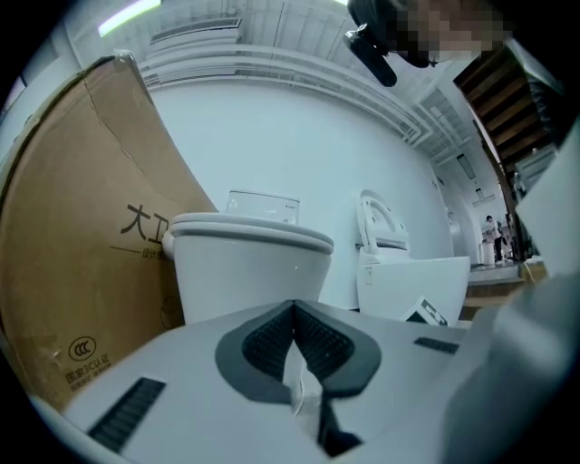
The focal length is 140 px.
- camera to pixel (304, 109) distance pls
- 122.7cm
- depth check: pixel (352, 268) beyond pixel (174, 227)? (Y/N)
- Y
- how far away is pixel (201, 314) from pixel (174, 227)
- 13.6cm
- What's the distance to pixel (410, 301) from the camera position?
- 45.0cm
- Determine the additional camera distance of pixel (306, 194) over pixel (201, 314).
- 78.2cm
- Give me the depth of pixel (228, 282).
- 16.1cm
- Estimate, in the real 3D scene, the distance from pixel (228, 282) to pixel (410, 301).
- 71.8cm
